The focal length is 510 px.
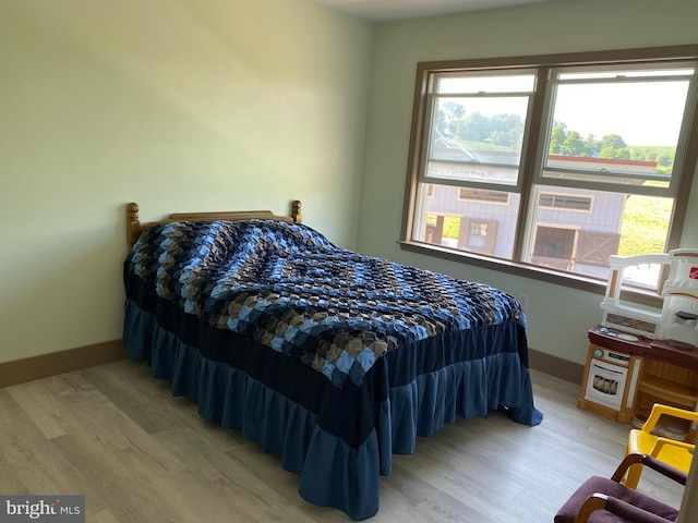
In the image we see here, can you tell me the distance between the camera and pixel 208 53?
10.9 ft

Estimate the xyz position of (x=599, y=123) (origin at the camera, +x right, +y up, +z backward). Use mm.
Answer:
(1651, 910, -3361)

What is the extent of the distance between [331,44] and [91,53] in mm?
1899

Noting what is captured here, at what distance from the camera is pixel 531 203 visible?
145 inches

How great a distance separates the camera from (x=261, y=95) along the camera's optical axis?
3.70m

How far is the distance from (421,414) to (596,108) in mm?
2374

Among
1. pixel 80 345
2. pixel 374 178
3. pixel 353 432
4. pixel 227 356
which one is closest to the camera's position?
pixel 353 432

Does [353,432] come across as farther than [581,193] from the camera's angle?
No

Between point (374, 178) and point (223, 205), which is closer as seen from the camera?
point (223, 205)

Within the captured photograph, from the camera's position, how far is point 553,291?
3.53 metres

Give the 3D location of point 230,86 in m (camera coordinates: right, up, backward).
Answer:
(-0.81, 1.20, -3.50)

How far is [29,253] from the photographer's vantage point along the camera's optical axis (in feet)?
9.06

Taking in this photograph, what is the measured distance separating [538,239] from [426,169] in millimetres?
1110

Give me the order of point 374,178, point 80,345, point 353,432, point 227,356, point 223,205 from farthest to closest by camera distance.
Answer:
point 374,178, point 223,205, point 80,345, point 227,356, point 353,432

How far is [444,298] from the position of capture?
2.68 m

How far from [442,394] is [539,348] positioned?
4.92ft

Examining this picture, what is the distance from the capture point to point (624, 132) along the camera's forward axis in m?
3.27

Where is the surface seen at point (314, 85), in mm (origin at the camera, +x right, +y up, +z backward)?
(-273, 1400, -4051)

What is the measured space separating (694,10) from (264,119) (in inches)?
108

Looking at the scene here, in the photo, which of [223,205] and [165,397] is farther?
[223,205]

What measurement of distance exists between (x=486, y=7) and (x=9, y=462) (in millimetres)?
3897

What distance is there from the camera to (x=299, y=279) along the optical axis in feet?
9.41

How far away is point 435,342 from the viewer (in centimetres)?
234
